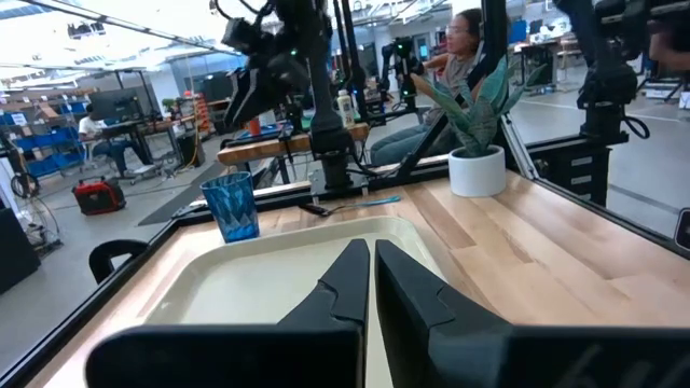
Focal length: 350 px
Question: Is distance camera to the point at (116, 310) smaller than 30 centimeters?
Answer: Nope.

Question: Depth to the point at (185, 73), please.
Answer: About 502.6 centimeters.

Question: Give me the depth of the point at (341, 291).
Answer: About 7.2 centimeters.

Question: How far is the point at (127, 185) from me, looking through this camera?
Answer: About 501.4 centimeters.

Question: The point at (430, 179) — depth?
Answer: About 75.9 centimeters.

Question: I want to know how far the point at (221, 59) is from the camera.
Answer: About 499.8 centimeters.

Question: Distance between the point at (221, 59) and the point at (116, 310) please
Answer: About 521.4 centimeters.

